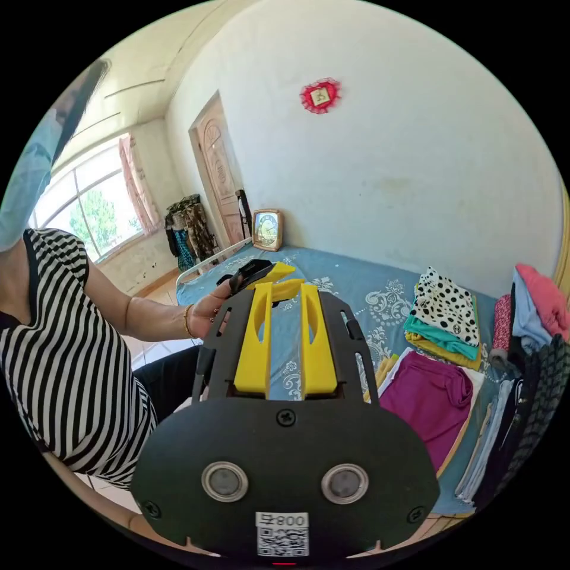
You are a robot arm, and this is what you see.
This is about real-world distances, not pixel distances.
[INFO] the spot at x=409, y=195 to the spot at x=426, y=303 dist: 557 mm
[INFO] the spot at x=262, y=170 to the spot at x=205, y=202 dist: 1507 mm
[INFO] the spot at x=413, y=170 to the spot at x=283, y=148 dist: 863 mm
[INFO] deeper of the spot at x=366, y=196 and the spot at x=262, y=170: the spot at x=262, y=170
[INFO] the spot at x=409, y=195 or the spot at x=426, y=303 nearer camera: the spot at x=426, y=303
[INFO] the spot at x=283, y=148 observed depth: 938 mm
